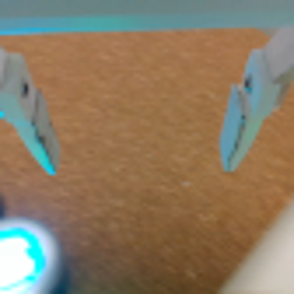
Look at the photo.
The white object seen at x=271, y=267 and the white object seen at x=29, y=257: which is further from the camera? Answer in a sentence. The white object seen at x=271, y=267 is further.
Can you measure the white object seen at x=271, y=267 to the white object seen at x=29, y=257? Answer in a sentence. They're about 17.7 cm apart.
